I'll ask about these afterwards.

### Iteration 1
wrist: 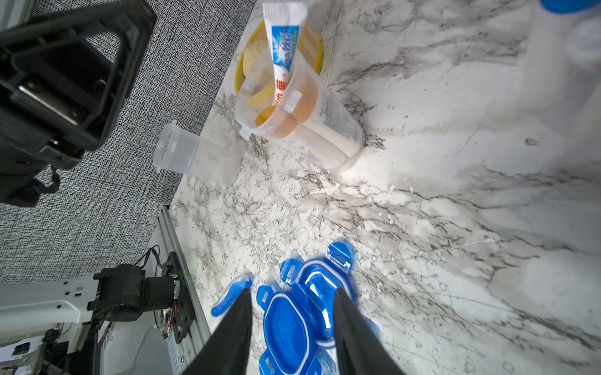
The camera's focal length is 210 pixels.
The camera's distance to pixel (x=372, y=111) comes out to 10.5 inches.
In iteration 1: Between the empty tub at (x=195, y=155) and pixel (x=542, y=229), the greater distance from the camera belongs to the empty tub at (x=195, y=155).

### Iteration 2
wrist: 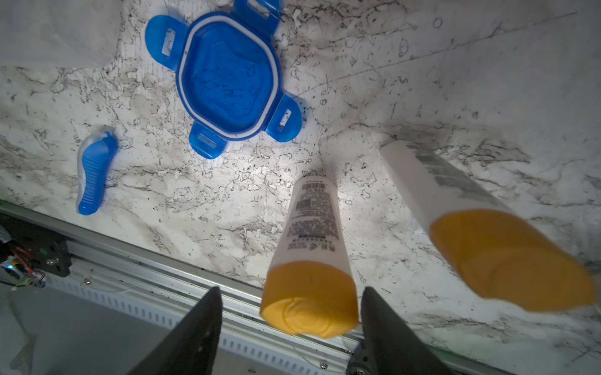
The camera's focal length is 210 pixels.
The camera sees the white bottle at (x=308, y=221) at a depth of 4.9 inches.
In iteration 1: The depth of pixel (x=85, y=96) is 5.2 inches.

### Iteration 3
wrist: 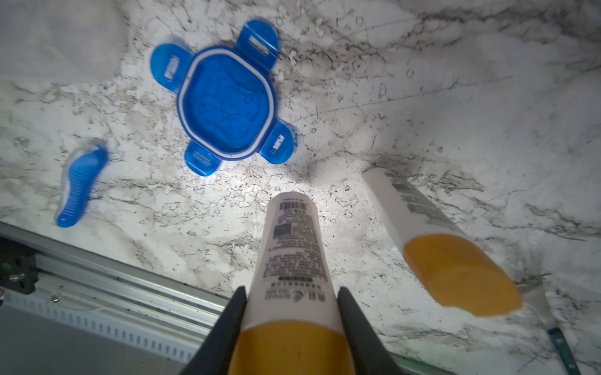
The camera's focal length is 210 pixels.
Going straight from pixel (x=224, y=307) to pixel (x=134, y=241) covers 5.0 inches.
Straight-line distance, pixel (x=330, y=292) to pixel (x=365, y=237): 5.0 inches.
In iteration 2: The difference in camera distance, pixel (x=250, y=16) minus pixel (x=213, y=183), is -2.4 inches.
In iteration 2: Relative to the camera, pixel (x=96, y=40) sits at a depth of 7.0 inches.
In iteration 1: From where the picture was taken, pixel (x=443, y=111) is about 8.4 inches away.
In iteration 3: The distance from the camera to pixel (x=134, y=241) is 9.6 inches.
